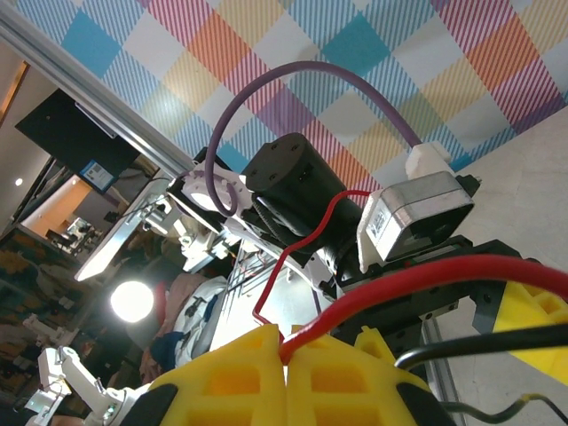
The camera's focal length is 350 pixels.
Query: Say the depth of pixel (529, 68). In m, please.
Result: 0.595m.
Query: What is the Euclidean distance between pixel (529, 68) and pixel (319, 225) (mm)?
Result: 583mm.
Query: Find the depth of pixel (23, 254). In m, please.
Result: 3.410m.
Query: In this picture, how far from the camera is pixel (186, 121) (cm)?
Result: 72.0cm.
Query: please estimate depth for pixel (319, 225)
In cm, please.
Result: 25.9cm.
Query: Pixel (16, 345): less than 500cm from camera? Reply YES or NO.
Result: YES.
